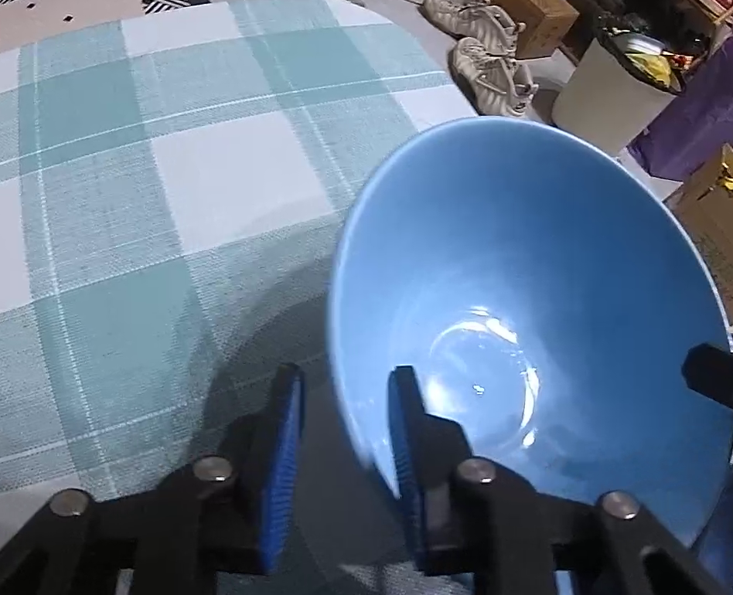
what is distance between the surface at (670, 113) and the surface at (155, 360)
Around 157.2 centimetres
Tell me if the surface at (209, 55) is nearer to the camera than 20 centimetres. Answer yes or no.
No
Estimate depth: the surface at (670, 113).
Around 119.6 centimetres
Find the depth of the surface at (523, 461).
Around 20.0 centimetres
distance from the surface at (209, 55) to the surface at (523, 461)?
Around 32.6 centimetres
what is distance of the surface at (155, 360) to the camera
Around 21.0 centimetres
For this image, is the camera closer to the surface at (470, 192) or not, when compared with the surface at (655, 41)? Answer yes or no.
Yes
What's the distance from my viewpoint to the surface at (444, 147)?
Around 17.6 centimetres
